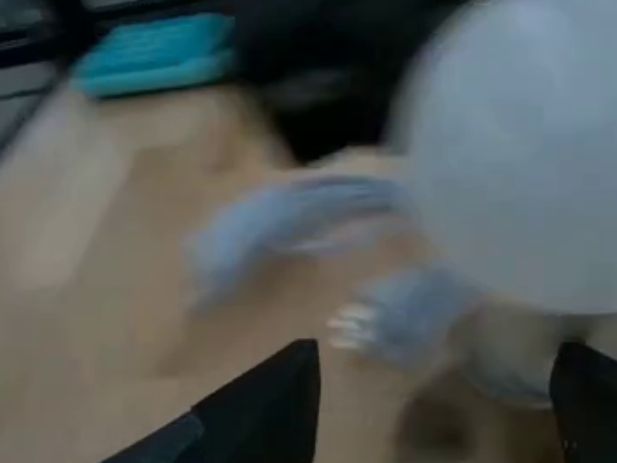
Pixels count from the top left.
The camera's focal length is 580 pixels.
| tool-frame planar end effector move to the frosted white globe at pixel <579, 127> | Right by 0.02 meters; up by 0.05 meters |
